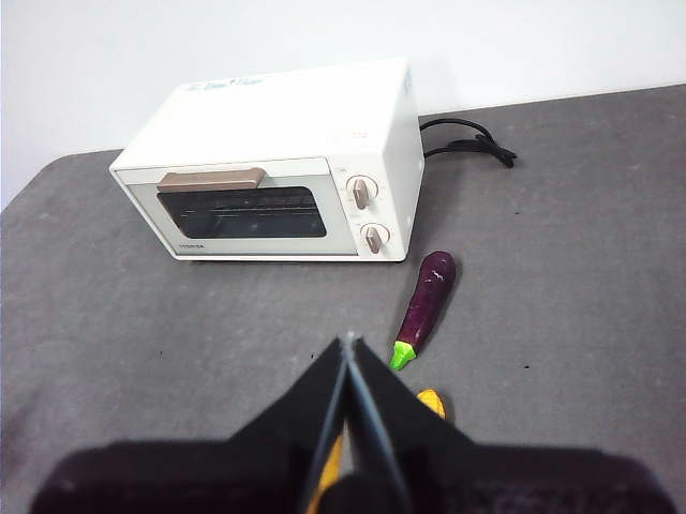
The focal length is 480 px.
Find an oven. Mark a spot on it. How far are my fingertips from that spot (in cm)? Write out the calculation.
Where the fingertips would meet: at (351, 348), depth ≈ 13.4 cm
Oven: at (279, 161), depth ≈ 54.7 cm
Forward = object depth - fingertip depth = 54.7 - 13.4 = 41.3 cm
Right of the fingertips ≈ -8.2 cm
Down from the fingertips ≈ -13.3 cm
Total distance = sqrt(forward^2 + right^2 + down^2) = sqrt(41.3^2 + (-8.2)^2 + (-13.3)^2) = 44.2 cm
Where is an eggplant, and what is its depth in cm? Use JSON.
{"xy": [424, 306], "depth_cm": 56.5}
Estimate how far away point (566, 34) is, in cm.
76.6
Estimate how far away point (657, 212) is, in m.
0.626
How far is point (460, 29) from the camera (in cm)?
78.3
